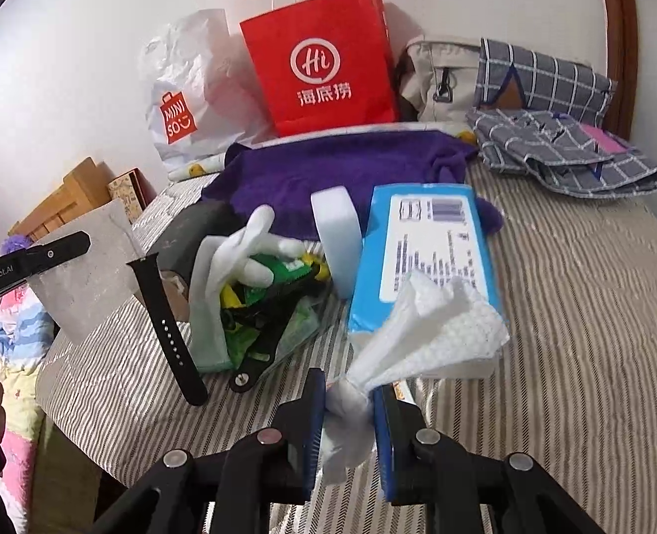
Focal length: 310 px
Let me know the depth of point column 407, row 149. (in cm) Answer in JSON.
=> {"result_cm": 41.1}
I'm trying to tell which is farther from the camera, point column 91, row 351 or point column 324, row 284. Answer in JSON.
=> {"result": "point column 91, row 351"}
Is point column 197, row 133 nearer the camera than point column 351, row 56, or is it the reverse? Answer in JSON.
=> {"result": "point column 351, row 56"}
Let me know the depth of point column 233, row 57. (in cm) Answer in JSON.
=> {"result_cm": 48.9}
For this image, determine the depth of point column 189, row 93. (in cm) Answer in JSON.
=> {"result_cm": 45.6}
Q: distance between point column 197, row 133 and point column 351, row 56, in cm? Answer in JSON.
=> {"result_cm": 30.8}
